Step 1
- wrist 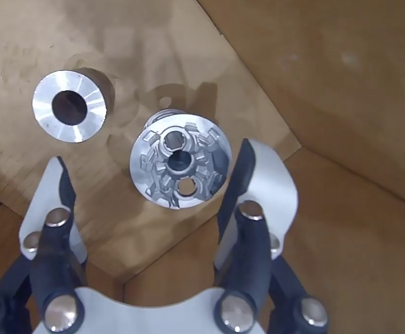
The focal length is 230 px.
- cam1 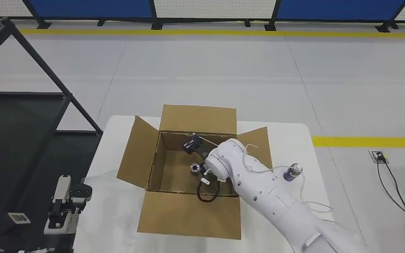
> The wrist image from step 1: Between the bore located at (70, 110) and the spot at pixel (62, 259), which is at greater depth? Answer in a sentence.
My answer is the bore located at (70, 110).
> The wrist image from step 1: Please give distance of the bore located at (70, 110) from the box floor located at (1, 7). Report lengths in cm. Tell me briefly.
8.8 centimetres or so.
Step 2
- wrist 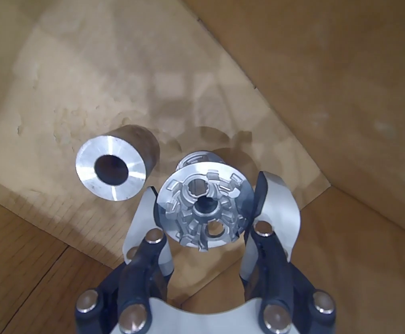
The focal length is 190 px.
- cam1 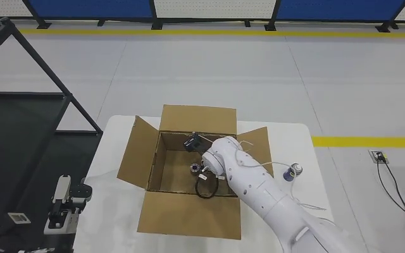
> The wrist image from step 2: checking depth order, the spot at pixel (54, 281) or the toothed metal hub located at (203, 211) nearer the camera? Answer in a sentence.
The closer one is the toothed metal hub located at (203, 211).
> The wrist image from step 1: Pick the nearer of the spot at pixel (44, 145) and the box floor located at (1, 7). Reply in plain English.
The box floor located at (1, 7), by the look of it.
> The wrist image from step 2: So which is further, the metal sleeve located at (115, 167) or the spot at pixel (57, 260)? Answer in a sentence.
It's the spot at pixel (57, 260).
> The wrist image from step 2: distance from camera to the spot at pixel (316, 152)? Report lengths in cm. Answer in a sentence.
It's 14.3 centimetres away.
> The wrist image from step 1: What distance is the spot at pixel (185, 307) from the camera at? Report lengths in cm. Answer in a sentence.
I'd say 6.4 centimetres.
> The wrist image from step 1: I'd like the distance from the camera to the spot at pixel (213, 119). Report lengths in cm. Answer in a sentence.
It's 18.7 centimetres away.
